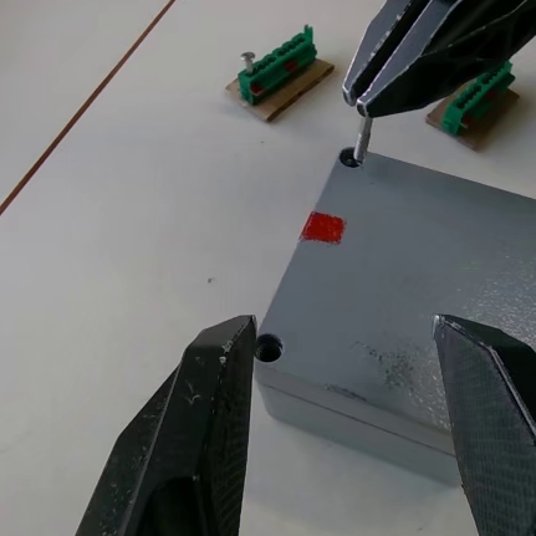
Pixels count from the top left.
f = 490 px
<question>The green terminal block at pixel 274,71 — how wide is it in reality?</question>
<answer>0.015 m</answer>
